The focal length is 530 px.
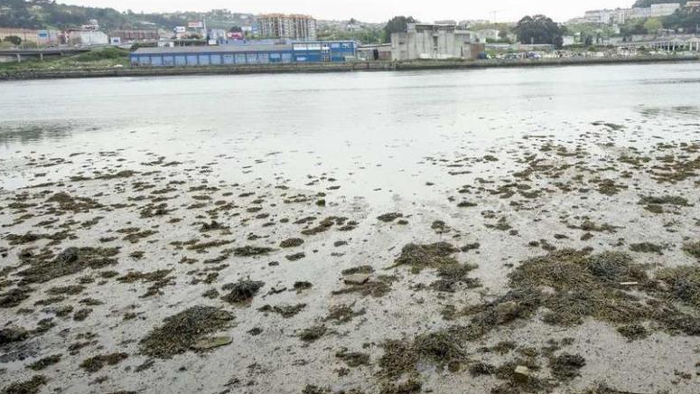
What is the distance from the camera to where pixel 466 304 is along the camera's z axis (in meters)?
6.15

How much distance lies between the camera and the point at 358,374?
4899mm

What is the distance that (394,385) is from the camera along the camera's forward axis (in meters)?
4.71

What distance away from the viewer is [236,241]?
8.63m

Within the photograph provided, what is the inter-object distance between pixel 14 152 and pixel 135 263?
557 inches

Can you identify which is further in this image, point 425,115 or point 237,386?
point 425,115

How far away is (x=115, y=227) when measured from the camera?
9664 millimetres

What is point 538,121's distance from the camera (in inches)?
893

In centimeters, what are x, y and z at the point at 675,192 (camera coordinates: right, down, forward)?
(646, -10, 1055)

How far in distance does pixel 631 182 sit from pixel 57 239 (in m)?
11.3

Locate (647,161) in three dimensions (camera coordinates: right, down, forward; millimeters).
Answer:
(7601, -915, 13572)

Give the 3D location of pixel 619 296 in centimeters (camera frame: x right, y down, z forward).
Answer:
(309, 115, 612)

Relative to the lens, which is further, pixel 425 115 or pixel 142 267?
pixel 425 115

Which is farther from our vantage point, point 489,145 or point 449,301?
point 489,145

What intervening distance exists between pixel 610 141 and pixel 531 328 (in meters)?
13.3

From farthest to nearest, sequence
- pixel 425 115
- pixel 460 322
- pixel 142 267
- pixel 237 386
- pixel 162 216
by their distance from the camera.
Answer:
1. pixel 425 115
2. pixel 162 216
3. pixel 142 267
4. pixel 460 322
5. pixel 237 386

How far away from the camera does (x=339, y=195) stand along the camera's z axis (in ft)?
37.0

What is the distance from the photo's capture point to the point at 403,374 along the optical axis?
191 inches

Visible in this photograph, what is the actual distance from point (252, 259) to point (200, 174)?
672cm

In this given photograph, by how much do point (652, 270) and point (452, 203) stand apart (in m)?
4.09

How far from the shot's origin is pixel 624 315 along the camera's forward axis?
567 cm

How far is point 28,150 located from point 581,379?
20066 millimetres

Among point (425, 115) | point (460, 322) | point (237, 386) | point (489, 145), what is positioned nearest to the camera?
point (237, 386)
